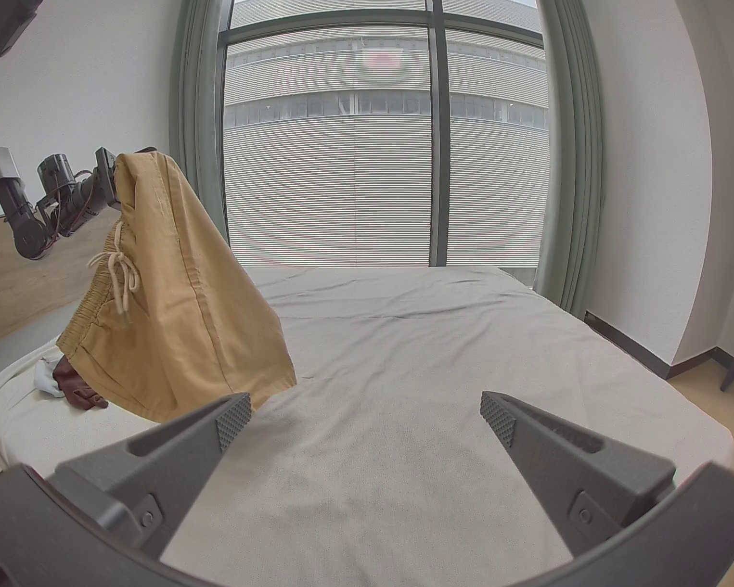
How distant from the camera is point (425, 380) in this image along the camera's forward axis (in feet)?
1.769

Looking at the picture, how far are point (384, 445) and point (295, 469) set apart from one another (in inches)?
5.84

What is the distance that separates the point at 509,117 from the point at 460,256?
0.956 m

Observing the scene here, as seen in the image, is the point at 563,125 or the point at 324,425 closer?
the point at 324,425

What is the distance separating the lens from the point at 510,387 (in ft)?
1.593

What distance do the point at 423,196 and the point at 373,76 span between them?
2.764ft

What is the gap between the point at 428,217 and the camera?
1.536m

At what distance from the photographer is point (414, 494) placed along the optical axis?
11.73 inches

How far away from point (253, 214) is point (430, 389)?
1524mm

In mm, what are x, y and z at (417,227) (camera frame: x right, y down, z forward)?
(325, -422, 1559)

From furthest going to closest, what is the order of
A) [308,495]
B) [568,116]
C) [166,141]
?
[166,141] → [568,116] → [308,495]

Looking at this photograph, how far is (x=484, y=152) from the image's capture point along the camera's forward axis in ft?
4.209

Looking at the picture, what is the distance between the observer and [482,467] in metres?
0.323

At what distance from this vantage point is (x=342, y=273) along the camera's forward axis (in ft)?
4.477

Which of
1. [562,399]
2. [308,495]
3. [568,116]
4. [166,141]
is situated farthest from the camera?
[166,141]

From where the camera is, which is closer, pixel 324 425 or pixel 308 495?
pixel 308 495

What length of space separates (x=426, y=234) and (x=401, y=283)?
1.839 ft

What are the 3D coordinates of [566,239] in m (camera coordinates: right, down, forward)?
(1.259, -0.315, 1.290)

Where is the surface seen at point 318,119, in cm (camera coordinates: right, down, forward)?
(-30.2, -107.7, 131.9)

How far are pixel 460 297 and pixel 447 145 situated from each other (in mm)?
909

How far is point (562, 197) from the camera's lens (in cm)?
121.3

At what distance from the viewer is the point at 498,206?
1.386m

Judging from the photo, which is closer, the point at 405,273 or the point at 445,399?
the point at 445,399
